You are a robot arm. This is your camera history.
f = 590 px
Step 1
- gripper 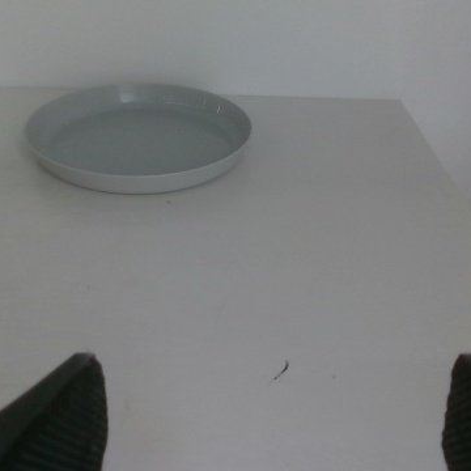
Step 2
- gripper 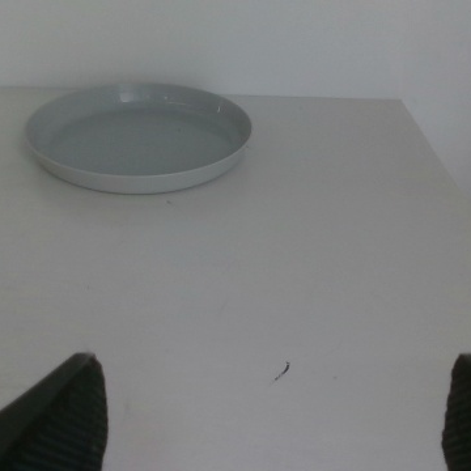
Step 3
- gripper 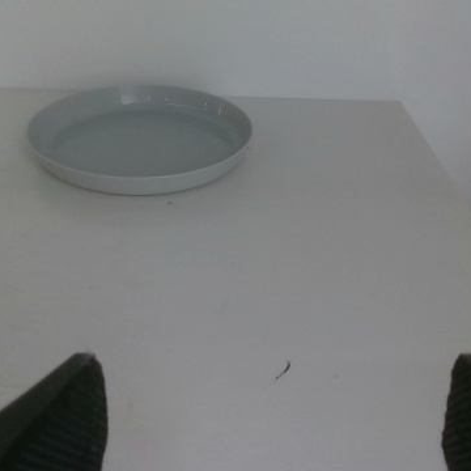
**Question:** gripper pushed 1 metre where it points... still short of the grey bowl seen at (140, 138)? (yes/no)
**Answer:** No.

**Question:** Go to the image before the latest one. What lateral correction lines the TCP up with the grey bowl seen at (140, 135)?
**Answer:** Left 0.105 metres.

